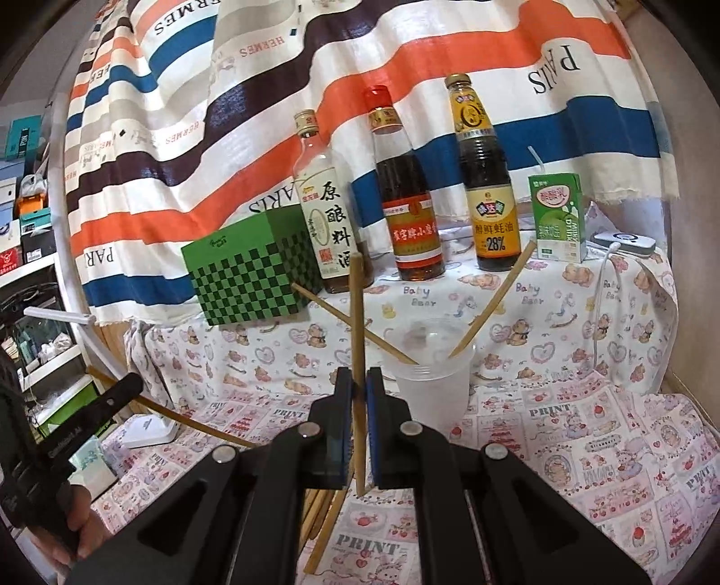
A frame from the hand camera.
At what distance from the camera does the surface at (571, 170) appear in centimeters?
Answer:
Roughly 24.7 cm
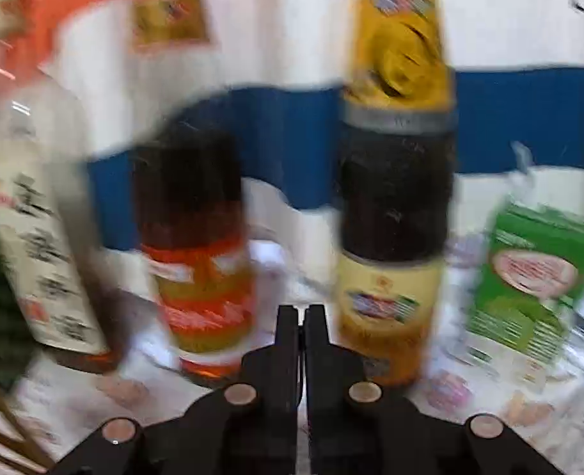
At what distance from the camera does the surface at (556, 194) appear in centimeters?
Answer:
Roughly 19.9 cm
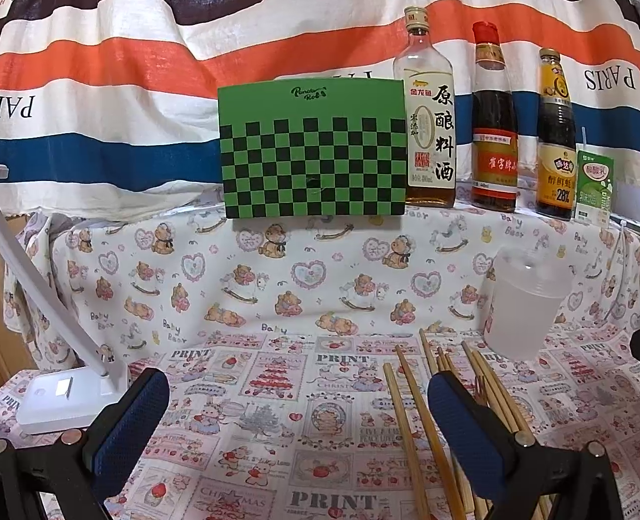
At what distance from the camera does the cup @ (524, 305) appear in centimeters?
Answer:
Roughly 25.2 cm
